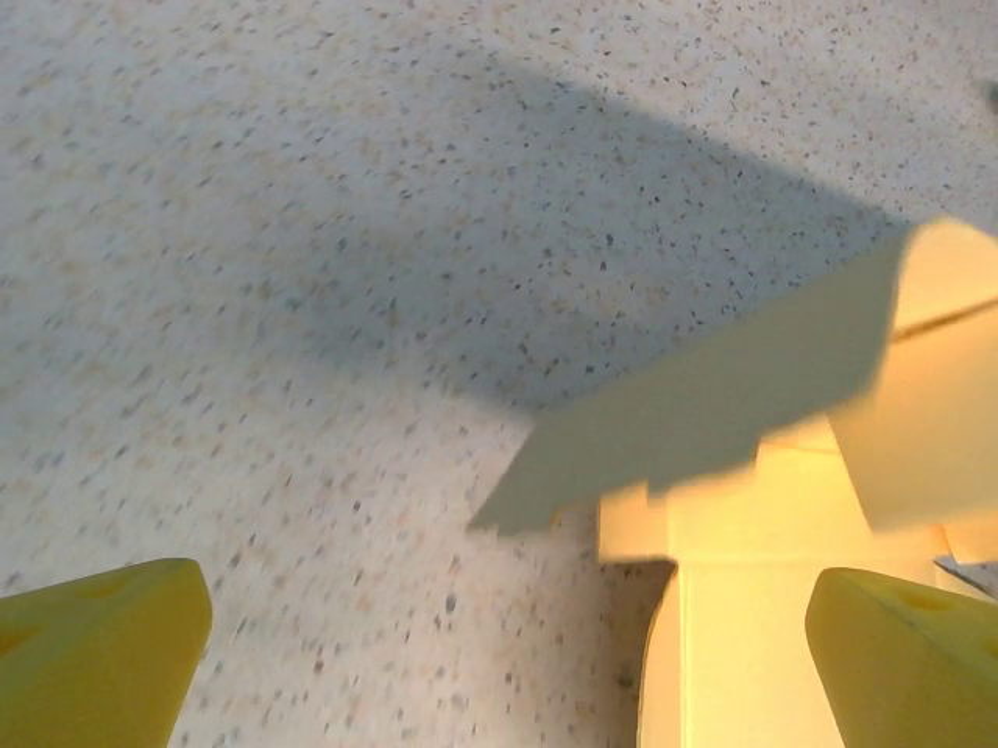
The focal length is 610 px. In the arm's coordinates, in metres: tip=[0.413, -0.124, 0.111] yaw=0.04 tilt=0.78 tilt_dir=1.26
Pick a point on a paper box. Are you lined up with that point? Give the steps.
Paper box: at (774, 491)
Spot straight below the gripper: (401, 561)
Offset right in the picture ≈ 0.117 m
Offset up in the picture ≈ 0.022 m
Picture right, in the arm's axes = (cos(yaw), sin(yaw)) = (cos(0.04), sin(0.04)) = (0.999, 0.040)
Picture up, in the arm's axes = (-sin(yaw), cos(yaw)) = (-0.040, 0.999)
Move = offset right × picture right + offset up × picture up = 0.117 × (0.999, 0.040) + 0.022 × (-0.040, 0.999) = (0.116, 0.027) m
New position = tip + move = (0.413, -0.124) + (0.116, 0.027) = (0.529, -0.097) m
Length of the move = √(0.116² + 0.027²) = 0.119 m
Lined up (within 0.02 m)? 0.119 ≥ 0.02, so no
